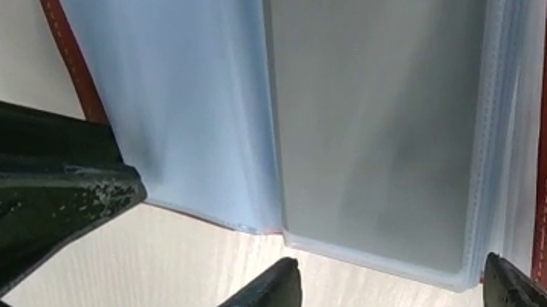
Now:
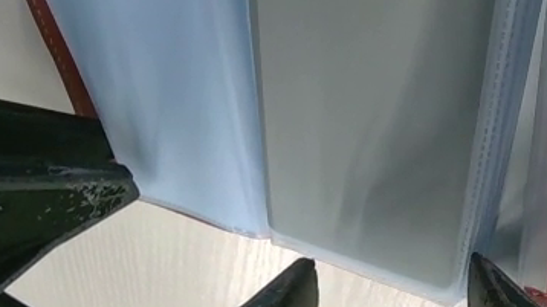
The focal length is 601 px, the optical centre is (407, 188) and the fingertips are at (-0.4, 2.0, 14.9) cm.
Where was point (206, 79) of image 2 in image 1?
[214, 81]
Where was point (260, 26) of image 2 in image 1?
[273, 28]
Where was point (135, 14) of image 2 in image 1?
[149, 23]
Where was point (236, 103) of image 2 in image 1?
[242, 103]
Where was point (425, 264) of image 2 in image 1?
[432, 253]
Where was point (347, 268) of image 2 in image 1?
[351, 260]
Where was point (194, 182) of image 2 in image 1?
[199, 182]
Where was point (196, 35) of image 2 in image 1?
[205, 41]
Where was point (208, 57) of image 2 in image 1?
[217, 61]
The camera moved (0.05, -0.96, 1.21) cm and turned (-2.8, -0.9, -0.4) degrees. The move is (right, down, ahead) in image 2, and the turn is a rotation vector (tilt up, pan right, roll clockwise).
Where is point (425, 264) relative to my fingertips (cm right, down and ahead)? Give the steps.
In image 1: (432, 253)
Lens distortion: small
Corrected for the turn = (432, 253) rotated by (2.8, 0.9, 0.4) degrees = (441, 224)
Shift in y = 224 − 264 = -40 px
Pixels from centre = 224 − 188 = 36 px
Depth = (focal length × move down − pixels from centre × move ahead) ÷ shift = (601 × (-0.96) − 36 × 1.21) ÷ (-40) = (-576.96 − 43.56) ÷ (-40) = -620.52 ÷ (-40) = 15.5 cm
Right of the camera = (x − centre x) × depth ÷ focal length = (425 − 407) × 15.5 ÷ 601 = 0.5 cm
Down from the camera = (y − centre y) × depth ÷ focal length = (264 − 188) × 15.5 ÷ 601 = 2.0 cm
From the fingertips = (right, down, depth) − fingertips = (0.5, 2.0, 15.5) − (-0.4, 2.0, 14.9) = (0.9, 0.0, 0.6) cm
Would the fingertips close on that exact spot? yes
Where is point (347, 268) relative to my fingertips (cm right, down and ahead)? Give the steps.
In image 1: (351, 260)
Lens distortion: small
Corrected for the turn = (351, 260) rotated by (2.8, 0.9, 0.4) degrees = (360, 230)
Shift in y = 230 − 268 = -38 px
Pixels from centre = 230 − 188 = 42 px
Depth = (focal length × move down − pixels from centre × move ahead) ÷ shift = (601 × (-0.96) − 42 × 1.21) ÷ (-38) = (-576.96 − 50.82) ÷ (-38) = -627.78 ÷ (-38) = 16.5 cm
Right of the camera = (x − centre x) × depth ÷ focal length = (347 − 407) × 16.5 ÷ 601 = -1.6 cm
Down from the camera = (y − centre y) × depth ÷ focal length = (268 − 188) × 16.5 ÷ 601 = 2.2 cm
From the fingertips = (right, down, depth) − fingertips = (-1.6, 2.2, 16.5) − (-0.4, 2.0, 14.9) = (-1.2, 0.2, 1.6) cm
Would the fingertips close on that exact spot? maybe
